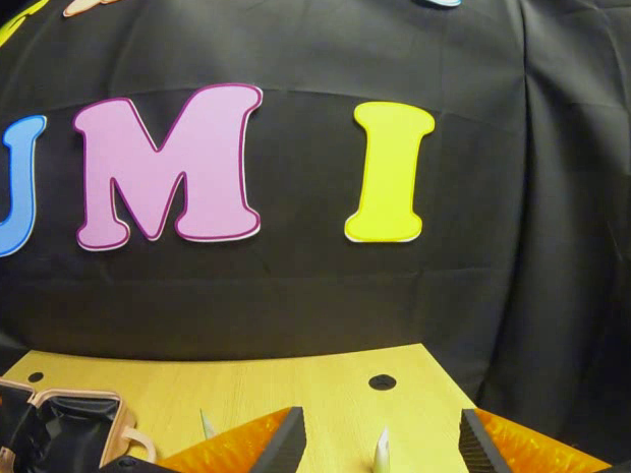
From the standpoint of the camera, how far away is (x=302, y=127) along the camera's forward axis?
0.568 meters

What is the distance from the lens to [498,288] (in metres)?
0.734

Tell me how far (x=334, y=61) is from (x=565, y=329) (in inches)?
33.26

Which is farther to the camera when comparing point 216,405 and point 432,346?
point 432,346

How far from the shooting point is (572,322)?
22.10 inches

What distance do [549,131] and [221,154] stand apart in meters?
0.730

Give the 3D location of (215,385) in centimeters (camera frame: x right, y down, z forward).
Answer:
(-22.4, 33.8, 59.6)

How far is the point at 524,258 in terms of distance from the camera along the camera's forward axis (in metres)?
0.701

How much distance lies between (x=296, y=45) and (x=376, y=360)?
77.4 centimetres

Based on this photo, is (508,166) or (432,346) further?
(432,346)

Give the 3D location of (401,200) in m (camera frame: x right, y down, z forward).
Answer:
(0.169, -0.083, 0.633)

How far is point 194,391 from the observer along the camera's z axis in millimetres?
570

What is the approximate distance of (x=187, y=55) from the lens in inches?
19.61

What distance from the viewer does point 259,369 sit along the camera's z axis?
65.7 cm

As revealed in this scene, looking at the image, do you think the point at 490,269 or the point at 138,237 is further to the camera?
the point at 490,269

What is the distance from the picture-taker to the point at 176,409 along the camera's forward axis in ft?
1.653

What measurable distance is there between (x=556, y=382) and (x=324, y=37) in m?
1.048
